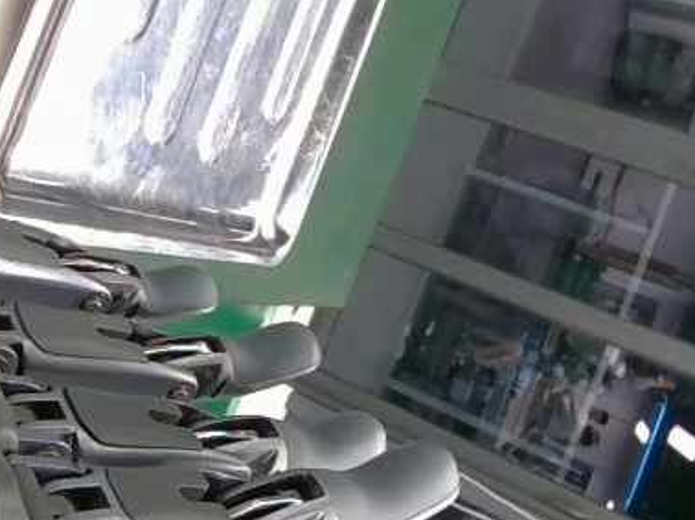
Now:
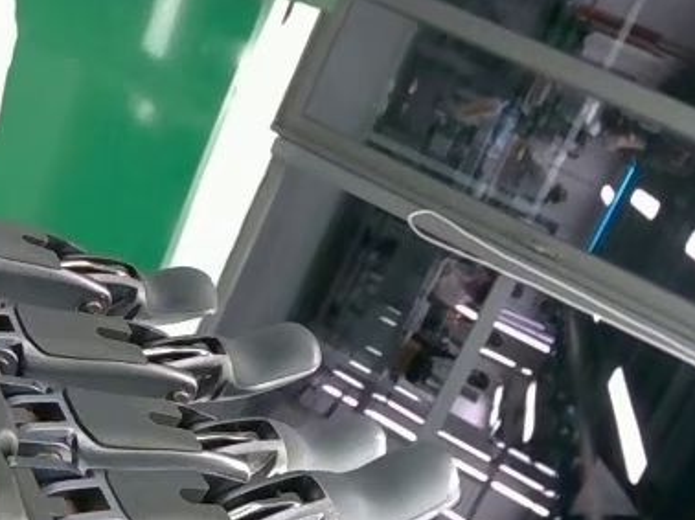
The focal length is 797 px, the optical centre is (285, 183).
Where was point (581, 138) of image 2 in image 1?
[607, 380]
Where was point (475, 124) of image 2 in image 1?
[495, 367]
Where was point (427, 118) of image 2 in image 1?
[446, 360]
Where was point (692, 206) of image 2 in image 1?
out of view
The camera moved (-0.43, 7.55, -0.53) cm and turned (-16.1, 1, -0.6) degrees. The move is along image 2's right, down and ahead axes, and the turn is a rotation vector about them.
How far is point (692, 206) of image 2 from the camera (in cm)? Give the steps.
In image 1: out of view, so can't triangulate
Depth by eye ~ 264.3 cm
